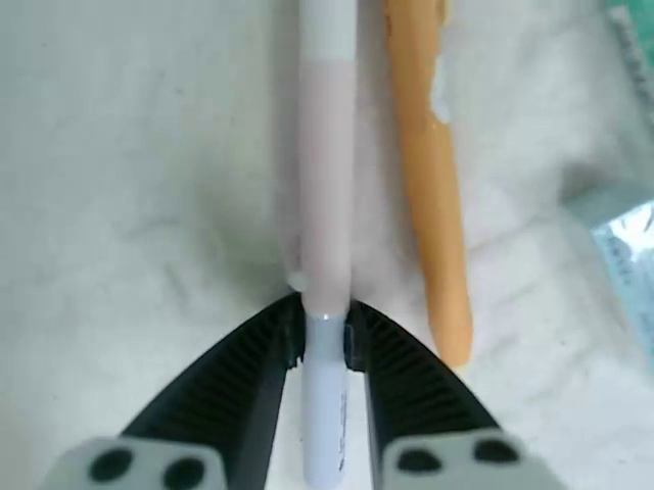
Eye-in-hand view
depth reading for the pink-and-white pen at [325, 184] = 124 millimetres
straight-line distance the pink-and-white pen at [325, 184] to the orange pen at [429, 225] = 30 millimetres
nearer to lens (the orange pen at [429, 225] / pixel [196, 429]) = Pixel [196, 429]
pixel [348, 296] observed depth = 128 millimetres
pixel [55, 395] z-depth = 150 millimetres
